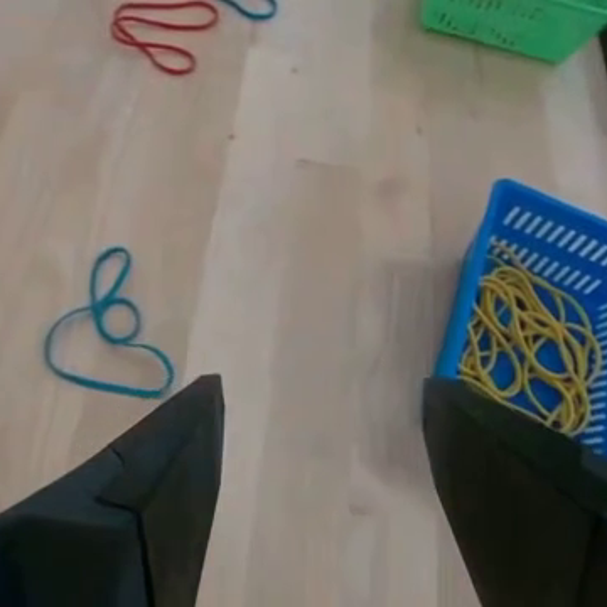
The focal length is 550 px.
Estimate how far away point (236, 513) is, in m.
0.266
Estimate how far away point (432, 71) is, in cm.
42.6
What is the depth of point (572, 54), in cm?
46.4
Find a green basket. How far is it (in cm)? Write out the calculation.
Pixel: (540, 27)
Endpoints: (437, 31), (599, 31)
Size in the image = 599 - 437 = 162 px
Actual size ≈ 12.0 cm
Depth = focal length * actual size / size in the image = 550 * 12.0 / 162 = 40.7 cm
